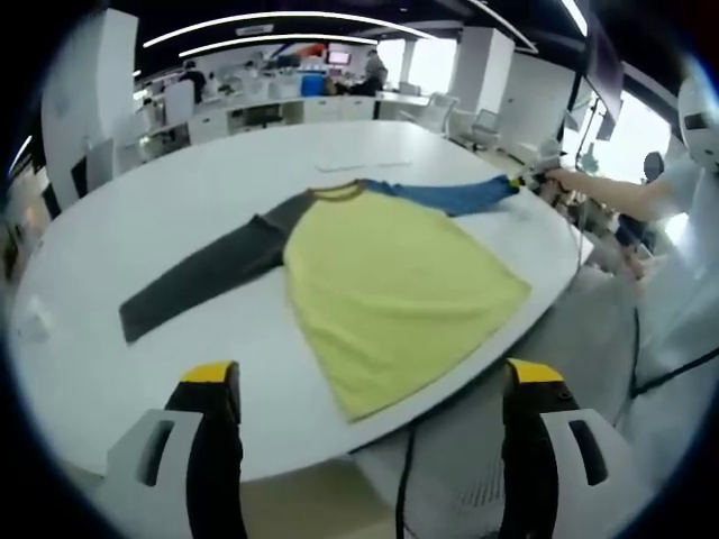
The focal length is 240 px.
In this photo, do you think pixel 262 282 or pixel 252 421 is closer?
pixel 252 421

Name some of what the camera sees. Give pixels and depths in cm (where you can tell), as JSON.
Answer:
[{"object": "cable", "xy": [404, 477]}, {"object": "white desk", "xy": [169, 202], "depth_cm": 44.7}, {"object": "mustard collar band", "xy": [337, 191]}, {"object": "shirt", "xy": [382, 281], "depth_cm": 34.7}]

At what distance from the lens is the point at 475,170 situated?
30.51 inches

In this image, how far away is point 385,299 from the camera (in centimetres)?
32.6

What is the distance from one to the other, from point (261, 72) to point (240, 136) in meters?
5.004

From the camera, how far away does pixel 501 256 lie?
16.79 inches

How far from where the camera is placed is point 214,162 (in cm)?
62.6

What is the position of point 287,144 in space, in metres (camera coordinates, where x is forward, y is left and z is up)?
(0.751, 0.296, 0.433)

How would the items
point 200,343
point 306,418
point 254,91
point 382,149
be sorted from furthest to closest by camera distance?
point 254,91, point 382,149, point 200,343, point 306,418

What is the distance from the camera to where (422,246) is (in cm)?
41.5

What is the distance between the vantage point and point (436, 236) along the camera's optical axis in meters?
0.443

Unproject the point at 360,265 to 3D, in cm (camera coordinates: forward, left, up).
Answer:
(36.5, 1.3, -0.2)

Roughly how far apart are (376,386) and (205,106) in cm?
319.0

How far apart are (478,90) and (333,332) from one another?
4599 mm

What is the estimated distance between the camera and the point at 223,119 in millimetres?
1638

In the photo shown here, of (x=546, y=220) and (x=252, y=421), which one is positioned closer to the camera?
(x=252, y=421)

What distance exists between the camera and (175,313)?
10.01 inches

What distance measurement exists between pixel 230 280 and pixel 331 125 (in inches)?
37.78
